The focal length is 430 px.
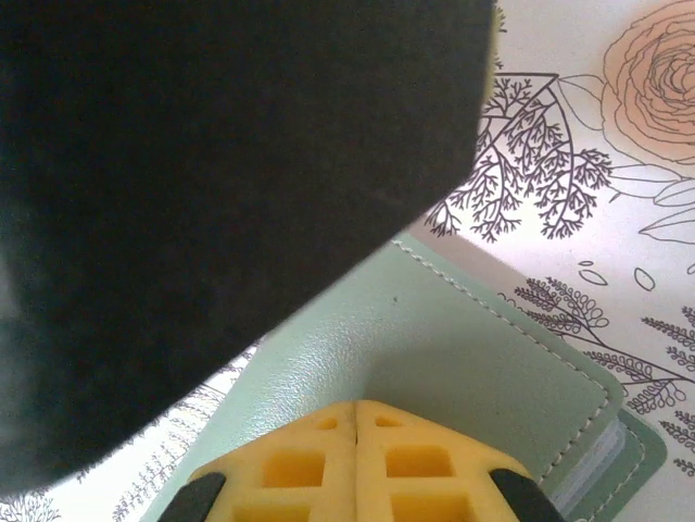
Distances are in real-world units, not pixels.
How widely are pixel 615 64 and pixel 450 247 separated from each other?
0.053 meters

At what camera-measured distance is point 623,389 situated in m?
0.086

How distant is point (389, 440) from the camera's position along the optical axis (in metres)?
0.072

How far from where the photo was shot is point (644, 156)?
88 mm

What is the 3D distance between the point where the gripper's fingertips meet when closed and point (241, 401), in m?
0.027

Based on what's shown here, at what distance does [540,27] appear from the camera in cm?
9.5

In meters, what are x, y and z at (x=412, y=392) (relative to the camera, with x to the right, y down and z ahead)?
(0.012, 0.027, 0.086)

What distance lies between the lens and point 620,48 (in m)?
0.090

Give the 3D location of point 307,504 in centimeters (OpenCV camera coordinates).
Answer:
(-0.6, 3.3, 5.8)

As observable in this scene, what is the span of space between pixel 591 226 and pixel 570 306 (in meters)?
0.017

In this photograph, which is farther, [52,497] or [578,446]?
[52,497]

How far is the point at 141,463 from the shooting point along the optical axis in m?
0.113

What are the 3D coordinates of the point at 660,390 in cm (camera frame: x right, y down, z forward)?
(6.2, 2.6, 8.4)

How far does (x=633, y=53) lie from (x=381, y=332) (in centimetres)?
8.0

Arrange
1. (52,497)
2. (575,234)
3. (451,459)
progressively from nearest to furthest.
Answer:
1. (451,459)
2. (575,234)
3. (52,497)

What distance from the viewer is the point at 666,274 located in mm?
85

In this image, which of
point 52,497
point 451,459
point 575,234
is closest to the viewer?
point 451,459

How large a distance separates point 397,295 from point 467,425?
0.094 feet

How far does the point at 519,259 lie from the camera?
0.304 feet

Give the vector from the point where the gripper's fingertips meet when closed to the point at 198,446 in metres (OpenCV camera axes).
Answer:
(-0.039, 0.011, 0.012)

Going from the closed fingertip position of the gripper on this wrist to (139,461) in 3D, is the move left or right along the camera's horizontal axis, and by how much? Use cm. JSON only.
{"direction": "left", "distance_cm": 5.8}

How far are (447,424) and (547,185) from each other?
5.5cm

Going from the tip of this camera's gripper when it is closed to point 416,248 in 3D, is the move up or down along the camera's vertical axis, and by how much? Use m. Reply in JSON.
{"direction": "up", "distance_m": 0.038}

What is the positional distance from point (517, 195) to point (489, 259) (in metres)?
0.015

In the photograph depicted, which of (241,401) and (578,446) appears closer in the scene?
(578,446)

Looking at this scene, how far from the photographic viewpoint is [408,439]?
7.3 cm

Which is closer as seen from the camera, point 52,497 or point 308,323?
point 308,323
